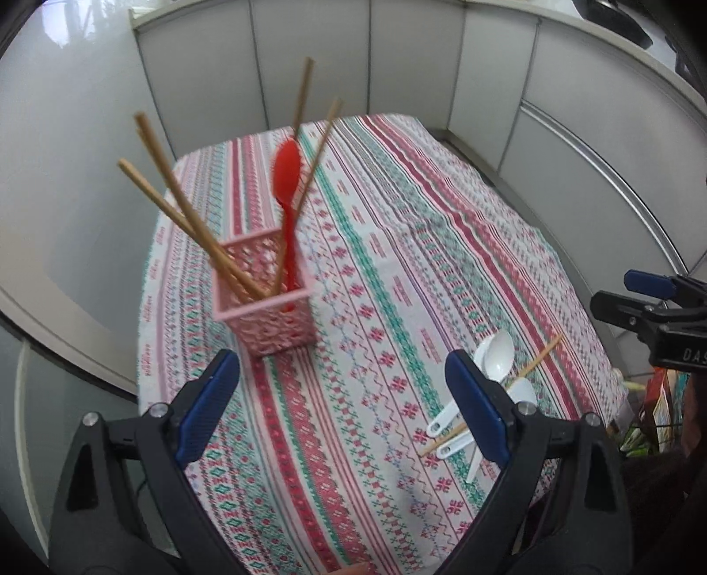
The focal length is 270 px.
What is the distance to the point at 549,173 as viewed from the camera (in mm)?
676

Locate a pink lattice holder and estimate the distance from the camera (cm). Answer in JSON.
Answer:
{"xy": [270, 310], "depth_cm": 19.9}

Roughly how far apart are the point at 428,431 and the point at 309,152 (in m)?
0.500

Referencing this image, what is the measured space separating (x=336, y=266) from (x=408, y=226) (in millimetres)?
118

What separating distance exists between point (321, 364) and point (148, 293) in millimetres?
252

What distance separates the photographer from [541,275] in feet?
1.064

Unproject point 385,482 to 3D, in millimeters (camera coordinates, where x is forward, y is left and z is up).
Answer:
(191, -38, -180)

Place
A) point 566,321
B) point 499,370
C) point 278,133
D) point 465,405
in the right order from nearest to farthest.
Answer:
point 465,405, point 499,370, point 566,321, point 278,133

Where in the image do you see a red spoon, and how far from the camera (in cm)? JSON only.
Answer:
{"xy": [286, 177], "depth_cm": 15.9}

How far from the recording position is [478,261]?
335 mm

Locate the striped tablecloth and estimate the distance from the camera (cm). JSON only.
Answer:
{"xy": [398, 274], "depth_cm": 32.3}

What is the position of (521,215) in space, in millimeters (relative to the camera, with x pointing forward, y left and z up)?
(891, -712, 259)

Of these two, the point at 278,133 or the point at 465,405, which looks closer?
the point at 465,405

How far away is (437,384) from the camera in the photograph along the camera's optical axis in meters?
0.246

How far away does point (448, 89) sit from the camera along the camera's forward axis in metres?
0.961

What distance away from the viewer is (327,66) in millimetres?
773

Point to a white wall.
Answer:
[66, 177]

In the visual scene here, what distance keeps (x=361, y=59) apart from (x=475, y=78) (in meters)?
0.500

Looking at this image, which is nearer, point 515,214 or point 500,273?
point 500,273

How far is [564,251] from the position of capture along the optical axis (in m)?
0.707

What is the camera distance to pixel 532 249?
1.152 feet
